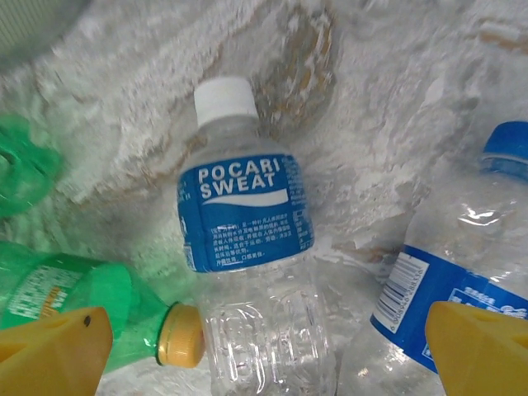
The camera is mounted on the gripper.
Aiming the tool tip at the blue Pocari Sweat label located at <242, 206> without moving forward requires ten millimetres left and twelve millimetres up.
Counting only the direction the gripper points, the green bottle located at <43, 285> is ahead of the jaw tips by sixty millimetres.
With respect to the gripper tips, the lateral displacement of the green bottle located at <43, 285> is one hundred fourteen millimetres left.
